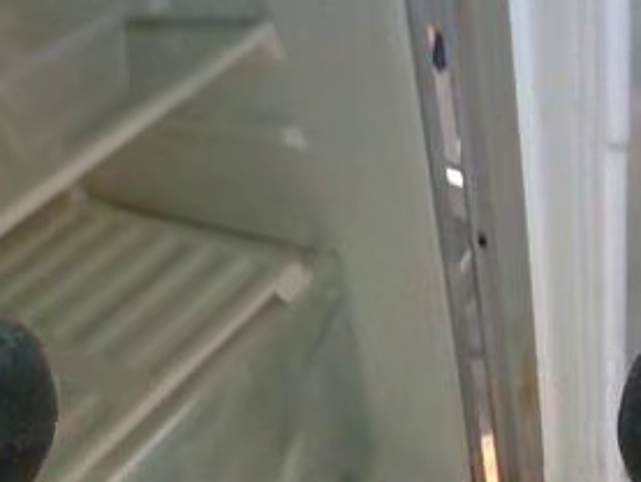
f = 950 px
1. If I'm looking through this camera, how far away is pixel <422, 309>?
Around 67 centimeters
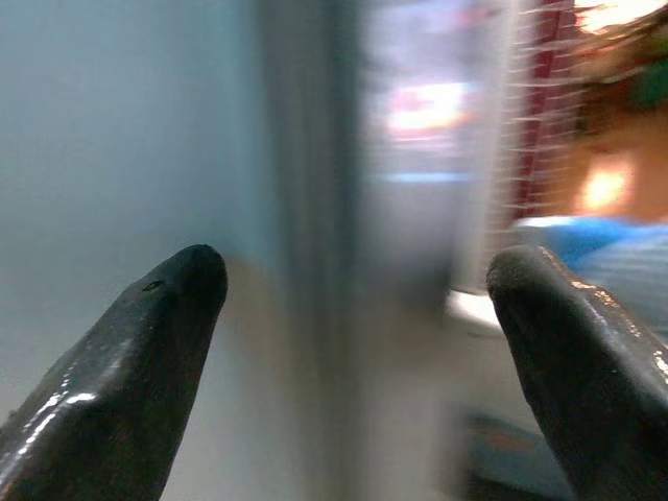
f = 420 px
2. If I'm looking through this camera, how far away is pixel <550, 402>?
Around 7 centimeters
